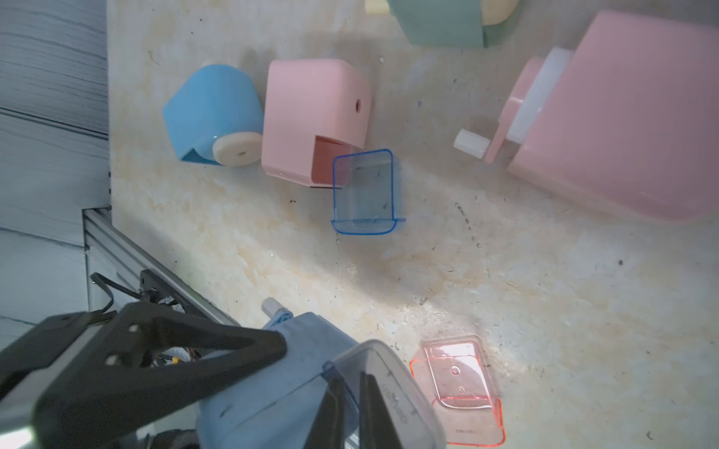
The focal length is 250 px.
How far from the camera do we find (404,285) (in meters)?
0.214

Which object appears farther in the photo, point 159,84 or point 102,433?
point 159,84

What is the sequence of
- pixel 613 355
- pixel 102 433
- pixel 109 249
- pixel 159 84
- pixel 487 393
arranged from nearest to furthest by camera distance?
pixel 102 433, pixel 613 355, pixel 487 393, pixel 159 84, pixel 109 249

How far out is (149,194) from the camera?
37.2 cm

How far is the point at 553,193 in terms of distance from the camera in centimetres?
15.8

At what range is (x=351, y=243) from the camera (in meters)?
0.230

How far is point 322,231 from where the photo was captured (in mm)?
243

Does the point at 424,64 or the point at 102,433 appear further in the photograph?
the point at 424,64

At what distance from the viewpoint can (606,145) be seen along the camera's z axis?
9.0cm

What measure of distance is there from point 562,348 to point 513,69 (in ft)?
0.568

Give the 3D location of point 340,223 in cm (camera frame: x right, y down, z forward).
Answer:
(-1.3, -1.3, 23.1)

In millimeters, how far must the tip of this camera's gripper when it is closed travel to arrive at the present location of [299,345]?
43

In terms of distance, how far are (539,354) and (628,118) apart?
15.0cm

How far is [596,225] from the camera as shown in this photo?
151 mm

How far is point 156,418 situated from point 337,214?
0.562 ft

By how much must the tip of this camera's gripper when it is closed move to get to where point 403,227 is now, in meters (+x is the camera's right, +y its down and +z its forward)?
(0.039, -0.059, 0.111)

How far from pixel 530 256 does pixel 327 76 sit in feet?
0.564

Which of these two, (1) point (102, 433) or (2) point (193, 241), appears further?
(2) point (193, 241)

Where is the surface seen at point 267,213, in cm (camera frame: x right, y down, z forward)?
(-9.4, -2.5, 27.2)

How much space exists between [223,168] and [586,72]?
30.9 cm

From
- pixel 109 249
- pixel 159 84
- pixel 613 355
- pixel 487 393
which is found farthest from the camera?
pixel 109 249

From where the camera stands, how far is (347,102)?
162mm

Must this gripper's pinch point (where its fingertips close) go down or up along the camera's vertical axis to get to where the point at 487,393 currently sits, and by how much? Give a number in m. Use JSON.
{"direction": "down", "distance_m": 0.062}

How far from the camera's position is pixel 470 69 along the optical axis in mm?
167

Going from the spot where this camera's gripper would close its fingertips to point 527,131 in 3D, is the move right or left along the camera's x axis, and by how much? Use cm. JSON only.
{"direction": "right", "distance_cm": 7.1}

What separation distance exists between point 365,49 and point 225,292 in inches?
11.88

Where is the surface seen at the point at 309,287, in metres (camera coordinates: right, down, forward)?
(-0.047, 0.047, 0.263)
